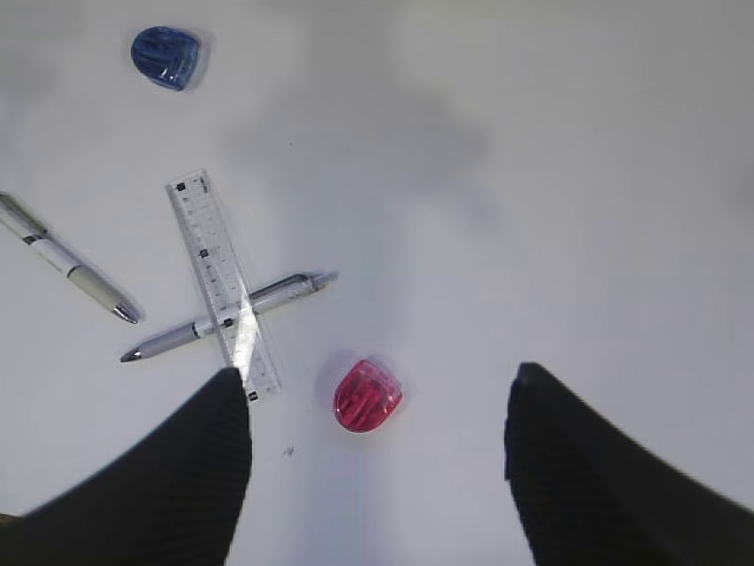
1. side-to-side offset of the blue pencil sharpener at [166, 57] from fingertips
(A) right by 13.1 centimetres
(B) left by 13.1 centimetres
B
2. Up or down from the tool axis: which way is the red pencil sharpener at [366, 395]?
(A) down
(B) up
A
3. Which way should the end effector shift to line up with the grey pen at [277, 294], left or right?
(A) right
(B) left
B
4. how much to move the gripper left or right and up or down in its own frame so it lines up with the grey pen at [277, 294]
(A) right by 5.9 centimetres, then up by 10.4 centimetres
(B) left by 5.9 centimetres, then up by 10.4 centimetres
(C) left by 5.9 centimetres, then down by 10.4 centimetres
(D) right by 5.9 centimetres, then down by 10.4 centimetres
C
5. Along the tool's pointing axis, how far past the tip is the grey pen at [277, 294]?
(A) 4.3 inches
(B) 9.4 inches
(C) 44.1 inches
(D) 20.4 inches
B
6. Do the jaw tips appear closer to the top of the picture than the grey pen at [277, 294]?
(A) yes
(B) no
B
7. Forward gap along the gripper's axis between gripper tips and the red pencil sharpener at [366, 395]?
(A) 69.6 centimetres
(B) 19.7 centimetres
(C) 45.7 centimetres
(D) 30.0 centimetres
B
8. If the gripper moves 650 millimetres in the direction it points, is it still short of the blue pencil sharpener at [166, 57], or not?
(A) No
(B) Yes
A
